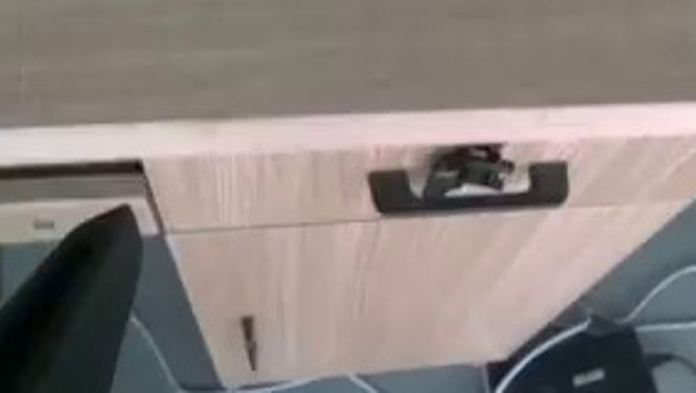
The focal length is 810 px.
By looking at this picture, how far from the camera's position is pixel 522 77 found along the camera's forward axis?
34.7cm

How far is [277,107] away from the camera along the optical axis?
0.339m

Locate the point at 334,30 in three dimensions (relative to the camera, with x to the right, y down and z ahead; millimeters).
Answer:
(-5, -70, 351)

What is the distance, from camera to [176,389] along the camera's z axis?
1.039 meters

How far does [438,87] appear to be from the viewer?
342 millimetres

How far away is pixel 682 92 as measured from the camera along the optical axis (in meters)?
0.355

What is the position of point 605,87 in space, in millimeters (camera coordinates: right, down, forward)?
(114, -48, 353)

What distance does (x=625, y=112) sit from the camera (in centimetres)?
35.7

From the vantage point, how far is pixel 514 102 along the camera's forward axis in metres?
0.344

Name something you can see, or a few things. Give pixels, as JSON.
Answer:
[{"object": "drawer handle", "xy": [465, 181]}]

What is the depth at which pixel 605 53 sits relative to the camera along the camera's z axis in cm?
36.1
